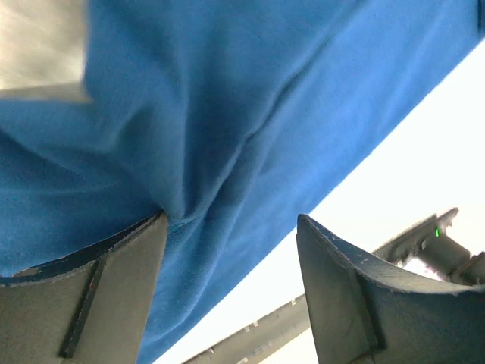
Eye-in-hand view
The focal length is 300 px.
fingers to the navy cloth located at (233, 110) how far
5.3 centimeters.
